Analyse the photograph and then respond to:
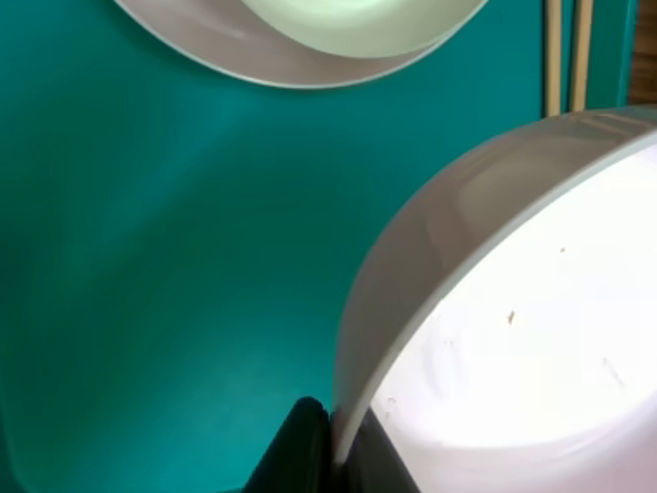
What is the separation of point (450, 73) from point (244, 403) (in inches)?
7.06

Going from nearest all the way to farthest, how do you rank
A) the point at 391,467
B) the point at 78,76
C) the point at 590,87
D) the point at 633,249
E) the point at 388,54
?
1. the point at 391,467
2. the point at 633,249
3. the point at 388,54
4. the point at 78,76
5. the point at 590,87

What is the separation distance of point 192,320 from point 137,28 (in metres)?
0.123

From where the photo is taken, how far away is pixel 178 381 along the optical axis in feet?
0.843

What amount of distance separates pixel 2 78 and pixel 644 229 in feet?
0.708

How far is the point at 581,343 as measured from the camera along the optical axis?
0.129 m

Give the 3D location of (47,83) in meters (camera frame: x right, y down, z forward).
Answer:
(-0.106, -0.062, 0.210)

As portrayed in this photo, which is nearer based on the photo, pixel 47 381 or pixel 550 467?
pixel 550 467

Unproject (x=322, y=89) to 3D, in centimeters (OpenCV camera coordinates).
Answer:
(-0.2, -6.0, 21.3)

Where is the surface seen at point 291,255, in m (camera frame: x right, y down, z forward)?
(-0.017, 0.004, 0.253)

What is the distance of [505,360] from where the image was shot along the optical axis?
12.7cm

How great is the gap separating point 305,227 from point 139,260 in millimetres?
72

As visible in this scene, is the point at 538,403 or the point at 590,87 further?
the point at 590,87

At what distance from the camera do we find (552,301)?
0.123 metres

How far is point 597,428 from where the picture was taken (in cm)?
13.8

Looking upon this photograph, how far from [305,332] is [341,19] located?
139 millimetres

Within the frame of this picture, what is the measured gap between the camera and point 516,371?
128 millimetres

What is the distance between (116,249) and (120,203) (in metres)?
0.020

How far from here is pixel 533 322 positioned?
0.407ft

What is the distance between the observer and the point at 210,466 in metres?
0.273

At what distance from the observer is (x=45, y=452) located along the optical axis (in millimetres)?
251

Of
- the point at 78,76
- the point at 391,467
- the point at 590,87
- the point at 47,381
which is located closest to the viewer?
the point at 391,467

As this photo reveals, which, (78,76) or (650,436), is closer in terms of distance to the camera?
(650,436)
